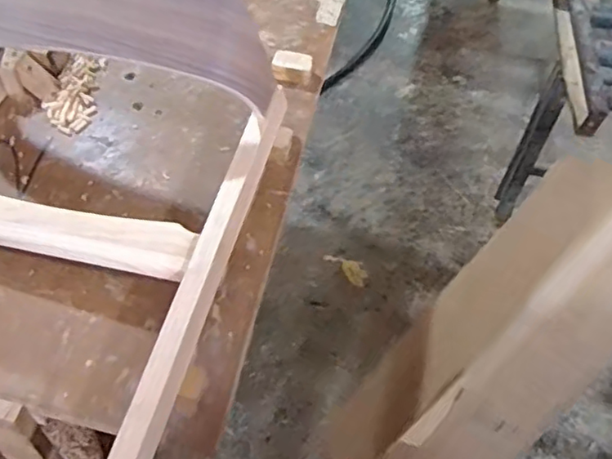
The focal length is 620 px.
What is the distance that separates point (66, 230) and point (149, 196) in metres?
0.155

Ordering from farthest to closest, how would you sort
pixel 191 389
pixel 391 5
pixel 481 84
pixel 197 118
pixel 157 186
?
pixel 391 5
pixel 481 84
pixel 197 118
pixel 157 186
pixel 191 389

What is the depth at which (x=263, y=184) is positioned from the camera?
97.5cm

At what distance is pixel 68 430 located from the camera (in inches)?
55.96

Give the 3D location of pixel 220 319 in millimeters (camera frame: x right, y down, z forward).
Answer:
(-120, 124, 841)

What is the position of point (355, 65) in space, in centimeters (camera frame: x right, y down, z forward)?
(18.9, -65.2, 248.0)

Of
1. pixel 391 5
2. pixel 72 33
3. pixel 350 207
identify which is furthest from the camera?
pixel 391 5

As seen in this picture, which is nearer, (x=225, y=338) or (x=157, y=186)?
(x=225, y=338)

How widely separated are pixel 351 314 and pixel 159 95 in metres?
0.900

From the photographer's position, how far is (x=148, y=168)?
0.980m

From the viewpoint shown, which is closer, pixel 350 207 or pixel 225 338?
pixel 225 338

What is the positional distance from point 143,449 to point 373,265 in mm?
1287

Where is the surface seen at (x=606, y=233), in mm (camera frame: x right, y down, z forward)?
(287, 5, 609)

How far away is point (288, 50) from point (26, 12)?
1.543ft

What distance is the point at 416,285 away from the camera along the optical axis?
1850mm

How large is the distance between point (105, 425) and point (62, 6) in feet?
1.883

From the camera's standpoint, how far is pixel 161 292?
85.1 cm

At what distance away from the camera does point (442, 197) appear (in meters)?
2.087

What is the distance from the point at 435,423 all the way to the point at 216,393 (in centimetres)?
29.6

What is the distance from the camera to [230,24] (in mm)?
847

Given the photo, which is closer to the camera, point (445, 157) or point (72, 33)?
point (72, 33)

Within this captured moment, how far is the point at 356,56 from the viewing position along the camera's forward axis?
2510mm

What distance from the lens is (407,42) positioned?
8.301 ft
